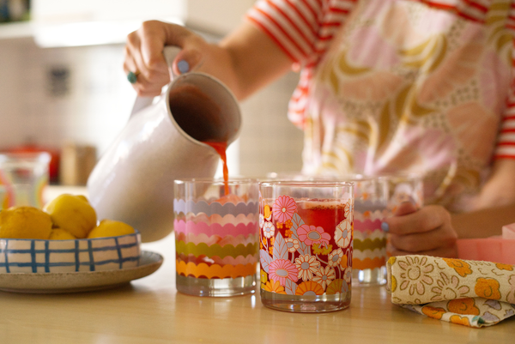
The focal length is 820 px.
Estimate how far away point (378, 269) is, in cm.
79.4
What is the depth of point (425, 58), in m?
1.123
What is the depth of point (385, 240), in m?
0.793
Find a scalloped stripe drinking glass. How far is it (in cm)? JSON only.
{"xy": [216, 236], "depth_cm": 73.3}
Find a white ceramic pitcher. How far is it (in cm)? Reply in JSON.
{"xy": [163, 152], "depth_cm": 78.3}
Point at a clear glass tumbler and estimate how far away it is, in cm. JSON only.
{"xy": [305, 244], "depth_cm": 68.1}
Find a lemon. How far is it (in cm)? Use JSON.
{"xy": [72, 214], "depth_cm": 77.8}
